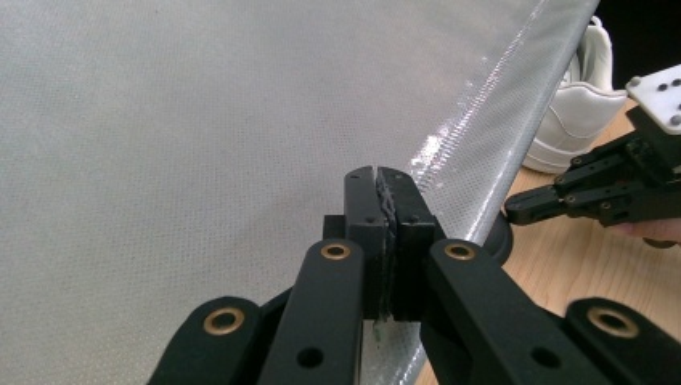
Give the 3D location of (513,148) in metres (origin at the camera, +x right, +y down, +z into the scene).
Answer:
(0.064, -0.016, 0.129)

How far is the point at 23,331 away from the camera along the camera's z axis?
101 mm

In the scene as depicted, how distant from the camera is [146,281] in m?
0.118

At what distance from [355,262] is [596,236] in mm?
373

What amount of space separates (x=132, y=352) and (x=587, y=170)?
316mm

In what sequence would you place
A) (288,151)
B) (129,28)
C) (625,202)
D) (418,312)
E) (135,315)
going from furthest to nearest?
(625,202) → (129,28) → (288,151) → (135,315) → (418,312)

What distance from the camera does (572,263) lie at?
327mm

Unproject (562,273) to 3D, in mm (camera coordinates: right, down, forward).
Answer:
(206, 75, 321)

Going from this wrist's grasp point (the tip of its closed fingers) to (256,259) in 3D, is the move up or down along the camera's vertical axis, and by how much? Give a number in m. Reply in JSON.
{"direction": "down", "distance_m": 0.022}

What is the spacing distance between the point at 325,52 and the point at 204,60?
0.202 ft

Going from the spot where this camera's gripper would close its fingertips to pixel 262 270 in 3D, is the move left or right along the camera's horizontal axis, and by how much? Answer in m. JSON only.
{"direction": "left", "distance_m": 0.038}

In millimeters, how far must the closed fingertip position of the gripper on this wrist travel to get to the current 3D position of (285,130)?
70

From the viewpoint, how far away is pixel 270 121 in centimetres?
16.5

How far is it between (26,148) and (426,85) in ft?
0.582

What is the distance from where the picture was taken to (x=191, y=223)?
0.436ft

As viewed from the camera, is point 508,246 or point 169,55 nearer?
point 169,55

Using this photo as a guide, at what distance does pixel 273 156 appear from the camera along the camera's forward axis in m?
0.156

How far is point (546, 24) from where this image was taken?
177 millimetres

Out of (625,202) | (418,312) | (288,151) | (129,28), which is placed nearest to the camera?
(418,312)

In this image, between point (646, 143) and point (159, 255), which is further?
point (646, 143)

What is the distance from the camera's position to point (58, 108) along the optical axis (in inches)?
6.12

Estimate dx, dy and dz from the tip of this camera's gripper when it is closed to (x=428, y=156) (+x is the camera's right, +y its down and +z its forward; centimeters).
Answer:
(2.7, -1.7, 3.6)

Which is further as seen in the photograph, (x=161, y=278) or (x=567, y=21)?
(x=567, y=21)

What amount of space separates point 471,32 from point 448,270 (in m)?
0.160

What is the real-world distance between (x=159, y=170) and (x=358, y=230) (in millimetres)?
106

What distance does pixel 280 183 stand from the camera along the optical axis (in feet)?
0.485

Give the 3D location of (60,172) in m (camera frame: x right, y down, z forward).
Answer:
(-0.112, -0.008, 0.138)
